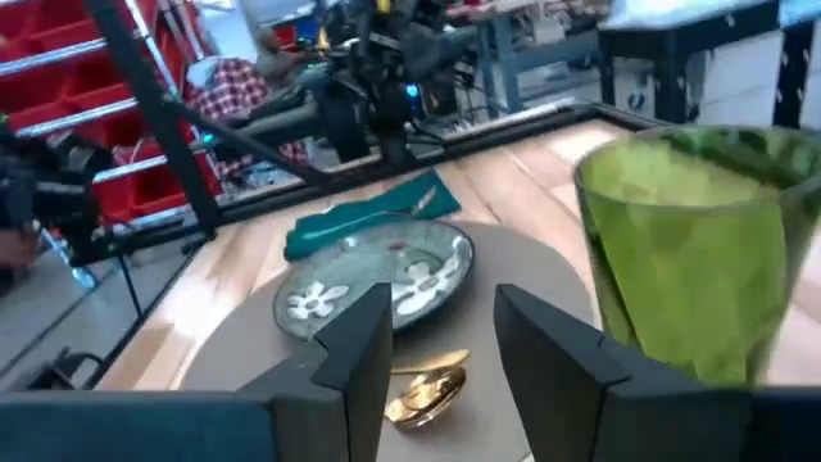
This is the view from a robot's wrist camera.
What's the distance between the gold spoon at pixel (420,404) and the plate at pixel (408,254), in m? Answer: 0.224 metres
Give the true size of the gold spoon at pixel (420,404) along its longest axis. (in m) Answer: 0.057 metres
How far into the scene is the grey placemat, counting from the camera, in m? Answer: 0.259 metres
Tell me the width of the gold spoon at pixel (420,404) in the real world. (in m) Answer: 0.028 metres
